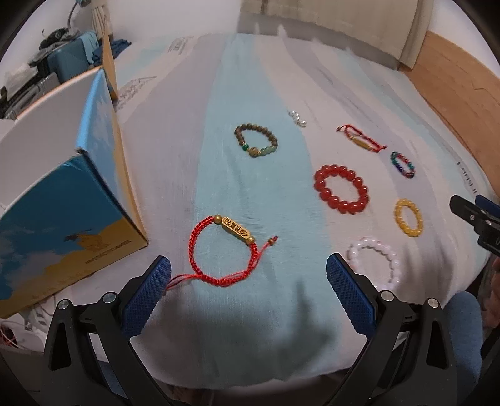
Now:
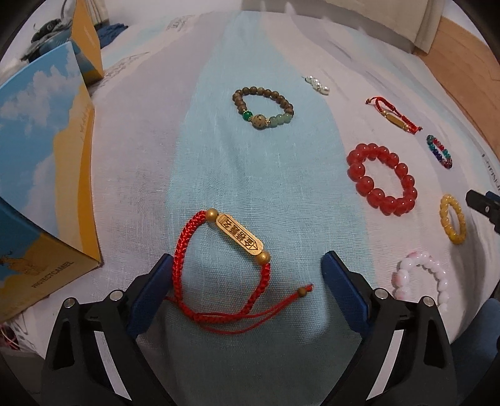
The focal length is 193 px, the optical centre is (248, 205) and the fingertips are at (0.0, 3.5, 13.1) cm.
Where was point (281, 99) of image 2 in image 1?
[269, 134]
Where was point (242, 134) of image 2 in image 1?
[242, 160]
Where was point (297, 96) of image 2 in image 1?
[281, 129]
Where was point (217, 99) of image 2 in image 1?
[222, 132]
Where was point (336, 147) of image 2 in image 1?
[307, 168]
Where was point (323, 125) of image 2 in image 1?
[298, 152]
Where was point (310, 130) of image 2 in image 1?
[289, 156]
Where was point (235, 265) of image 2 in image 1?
[235, 245]
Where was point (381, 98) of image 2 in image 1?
[349, 125]
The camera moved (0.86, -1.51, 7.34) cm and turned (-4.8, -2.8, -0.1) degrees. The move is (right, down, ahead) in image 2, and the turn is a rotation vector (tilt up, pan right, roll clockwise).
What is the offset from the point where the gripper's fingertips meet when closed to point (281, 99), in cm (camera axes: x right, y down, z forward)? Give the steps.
Same point in image 1: (269, 134)
Lens distortion: too large to triangulate
Depth ≈ 16.7 cm
Right of the camera ≈ 3.2 cm
Down from the camera ≈ -10.5 cm
From the fingertips = (right, down, depth) − fingertips = (3.2, -10.5, 16.7) − (0.0, 3.5, 13.1) = (3.2, -14.0, 3.6) cm
Between the fingers? no
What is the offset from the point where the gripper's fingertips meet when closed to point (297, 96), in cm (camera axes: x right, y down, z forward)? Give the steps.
Same point in image 1: (281, 129)
Lens distortion: too large to triangulate
Depth ≈ 18.3 cm
Right of the camera ≈ 5.4 cm
Down from the camera ≈ -12.0 cm
From the fingertips = (right, down, depth) − fingertips = (5.4, -12.0, 18.3) − (0.0, 3.5, 13.1) = (5.4, -15.5, 5.2) cm
Between the fingers? no
